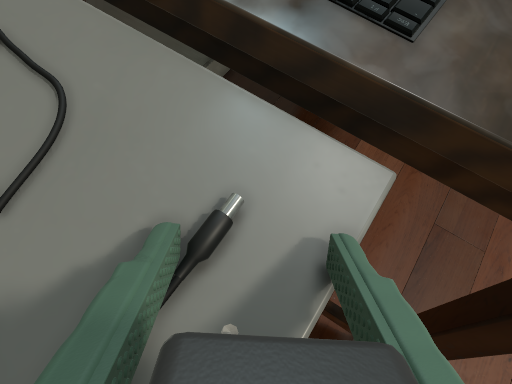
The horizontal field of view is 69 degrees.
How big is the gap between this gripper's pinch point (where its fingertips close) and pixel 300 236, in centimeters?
2.5

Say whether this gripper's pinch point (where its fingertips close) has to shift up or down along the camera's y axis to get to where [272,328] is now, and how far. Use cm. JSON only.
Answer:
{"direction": "down", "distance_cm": 3.4}

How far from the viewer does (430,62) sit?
0.195 meters

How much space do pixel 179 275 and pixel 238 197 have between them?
4.4 centimetres

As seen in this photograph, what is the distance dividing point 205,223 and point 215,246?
0.011 metres

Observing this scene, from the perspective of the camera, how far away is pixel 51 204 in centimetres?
17.8

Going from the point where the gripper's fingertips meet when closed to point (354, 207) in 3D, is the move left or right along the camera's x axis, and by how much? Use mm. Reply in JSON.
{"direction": "right", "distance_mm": 50}

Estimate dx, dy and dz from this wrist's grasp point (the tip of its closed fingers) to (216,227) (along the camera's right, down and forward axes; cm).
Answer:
(-1.7, -0.8, -0.1)

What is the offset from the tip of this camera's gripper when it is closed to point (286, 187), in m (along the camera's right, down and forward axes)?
(0.016, -0.026, 0.023)

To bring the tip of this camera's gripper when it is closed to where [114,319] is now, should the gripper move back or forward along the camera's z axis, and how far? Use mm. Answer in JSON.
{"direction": "back", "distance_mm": 70}

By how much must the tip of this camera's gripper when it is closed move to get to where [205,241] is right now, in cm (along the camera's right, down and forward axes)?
(-2.1, -0.2, -0.4)

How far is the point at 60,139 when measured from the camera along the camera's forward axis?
0.641ft

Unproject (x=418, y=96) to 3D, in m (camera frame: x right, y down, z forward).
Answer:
(0.081, -0.047, 0.184)

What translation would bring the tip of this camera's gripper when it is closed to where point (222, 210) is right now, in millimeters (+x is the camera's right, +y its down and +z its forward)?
(-15, -15, 5)

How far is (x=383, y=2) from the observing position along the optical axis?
20.9 centimetres

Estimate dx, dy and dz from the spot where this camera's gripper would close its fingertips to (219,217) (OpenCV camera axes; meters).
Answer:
(-0.016, -0.012, 0.001)

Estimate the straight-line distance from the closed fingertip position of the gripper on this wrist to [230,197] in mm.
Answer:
26

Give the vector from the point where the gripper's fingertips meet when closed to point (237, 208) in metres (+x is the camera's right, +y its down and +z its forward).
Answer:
(-0.008, -0.016, 0.008)

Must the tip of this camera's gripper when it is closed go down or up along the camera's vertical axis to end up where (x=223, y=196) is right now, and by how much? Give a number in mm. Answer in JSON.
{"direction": "up", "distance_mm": 22}
